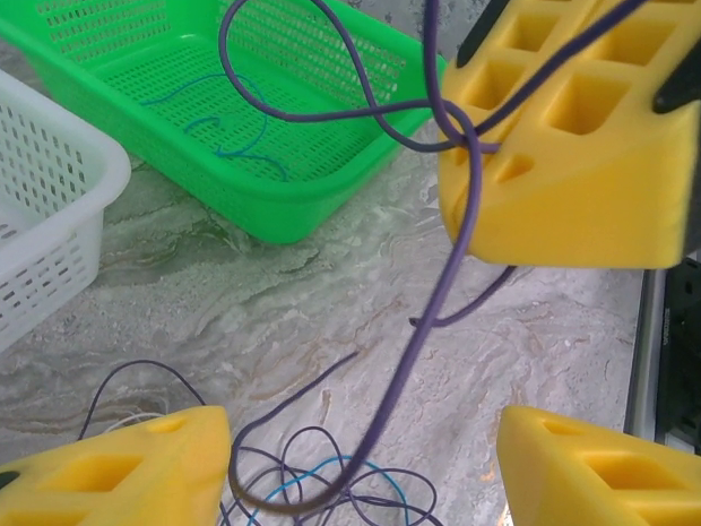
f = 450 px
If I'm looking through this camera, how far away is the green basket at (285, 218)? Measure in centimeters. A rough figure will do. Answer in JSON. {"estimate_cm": 32}
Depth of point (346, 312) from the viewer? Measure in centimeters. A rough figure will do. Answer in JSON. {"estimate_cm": 34}
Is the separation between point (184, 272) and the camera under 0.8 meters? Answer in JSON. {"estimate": true}
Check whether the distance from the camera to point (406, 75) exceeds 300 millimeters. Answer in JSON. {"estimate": true}
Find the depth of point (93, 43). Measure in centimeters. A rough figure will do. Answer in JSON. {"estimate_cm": 46}
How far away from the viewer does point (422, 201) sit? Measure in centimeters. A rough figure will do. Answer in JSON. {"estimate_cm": 43}
